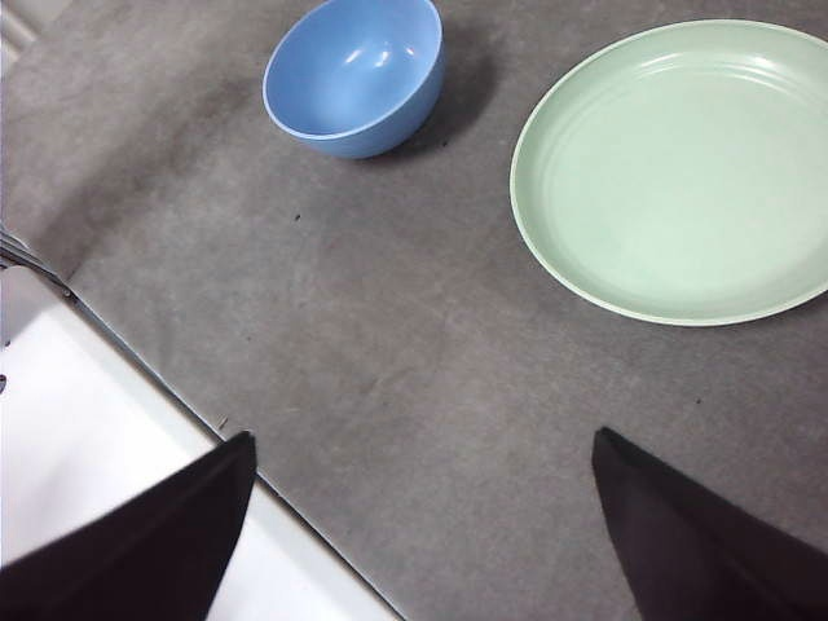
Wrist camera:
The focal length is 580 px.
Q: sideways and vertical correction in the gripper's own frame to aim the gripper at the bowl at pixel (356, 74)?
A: 5.4 centimeters left and 7.8 centimeters up
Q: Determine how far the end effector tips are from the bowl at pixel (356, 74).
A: 41.0 centimeters
